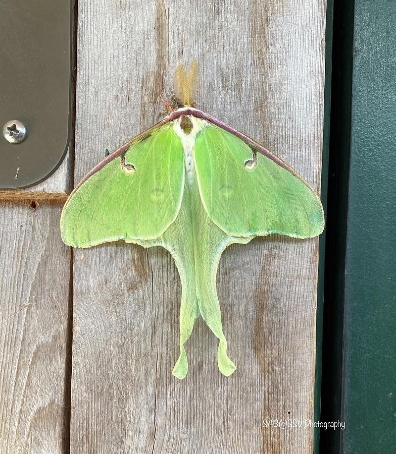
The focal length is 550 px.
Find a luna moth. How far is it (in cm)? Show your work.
Location: (191, 202)
Edges: (75, 189), (323, 219)
Span in the image = sqrt((323 - 75)^2 + (219 - 189)^2) = 250 px
True span: about 8.8 cm
Depth = focal length * true span / span in the image = 550 * 8.8 / 250 = 19.4 cm
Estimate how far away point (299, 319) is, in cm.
20.6
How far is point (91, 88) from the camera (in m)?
0.205
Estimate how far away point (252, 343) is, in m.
0.205
